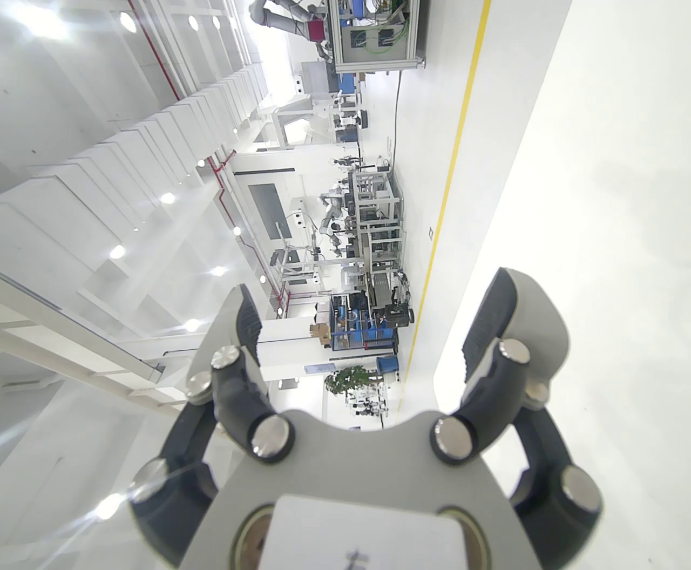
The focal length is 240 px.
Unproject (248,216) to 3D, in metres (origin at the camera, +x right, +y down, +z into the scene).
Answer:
(-3.333, -1.431, 6.785)

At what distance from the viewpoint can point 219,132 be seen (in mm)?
4781

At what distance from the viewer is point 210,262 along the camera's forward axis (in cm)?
576.9

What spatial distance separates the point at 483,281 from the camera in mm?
436

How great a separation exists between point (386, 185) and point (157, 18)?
4.388 meters

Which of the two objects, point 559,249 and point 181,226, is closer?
point 559,249

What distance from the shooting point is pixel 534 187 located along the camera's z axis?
29.2 centimetres

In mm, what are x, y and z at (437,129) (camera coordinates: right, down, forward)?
(705, -1360, 2370)

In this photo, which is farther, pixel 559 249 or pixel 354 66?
pixel 354 66

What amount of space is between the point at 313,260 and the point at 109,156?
3.172m

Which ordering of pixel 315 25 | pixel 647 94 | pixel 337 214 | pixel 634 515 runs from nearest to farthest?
pixel 647 94
pixel 634 515
pixel 315 25
pixel 337 214

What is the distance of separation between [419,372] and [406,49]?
419.9 centimetres

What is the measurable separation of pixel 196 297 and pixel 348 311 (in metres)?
3.462

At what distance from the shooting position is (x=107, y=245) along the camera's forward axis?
11.305ft

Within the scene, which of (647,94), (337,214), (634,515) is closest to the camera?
(647,94)

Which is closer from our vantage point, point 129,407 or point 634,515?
point 634,515

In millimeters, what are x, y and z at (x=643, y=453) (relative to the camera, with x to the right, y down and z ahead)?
(234, 157, 201)

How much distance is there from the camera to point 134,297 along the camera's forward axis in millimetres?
3949

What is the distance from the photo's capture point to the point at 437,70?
87.83 inches

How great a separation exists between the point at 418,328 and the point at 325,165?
4841 millimetres

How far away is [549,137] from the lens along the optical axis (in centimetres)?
26.4

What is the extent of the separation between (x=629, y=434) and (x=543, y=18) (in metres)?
1.634

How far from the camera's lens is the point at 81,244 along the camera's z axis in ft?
10.466
